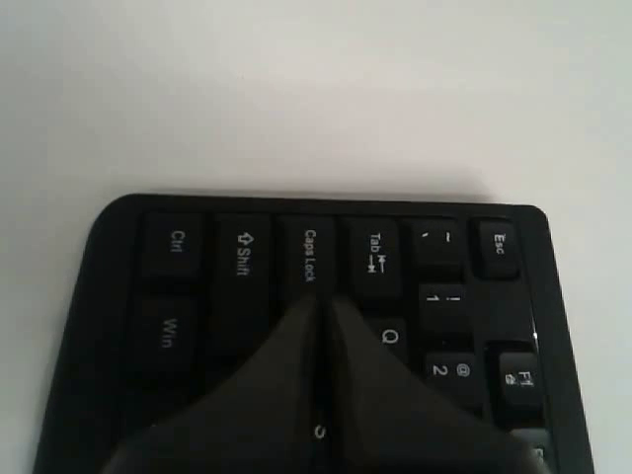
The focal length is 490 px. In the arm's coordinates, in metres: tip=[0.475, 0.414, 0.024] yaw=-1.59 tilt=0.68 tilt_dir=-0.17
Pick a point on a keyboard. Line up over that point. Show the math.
Keyboard: pixel (197, 257)
Where the gripper would land: (307, 357)
Gap right in the image ≈ -0.033 m
Gap up in the image ≈ 0.025 m
Image right, in the arm's axes = (cos(yaw), sin(yaw)) = (cos(-1.59), sin(-1.59)) = (-0.019, -1.000)
Image up, in the arm's axes = (-sin(yaw), cos(yaw)) = (1.000, -0.019)
Move = gap right × image right + gap up × image up = -0.033 × (-0.019, -1.000) + 0.025 × (1.000, -0.019) = (0.026, 0.033) m
Target = tip + move = (0.475, 0.414) + (0.026, 0.033) = (0.501, 0.447) m
Length of the move = √(0.026² + 0.033²) = 0.042 m
Lined up before the move (within 0.02 m)? 0.042 ≥ 0.02, so no
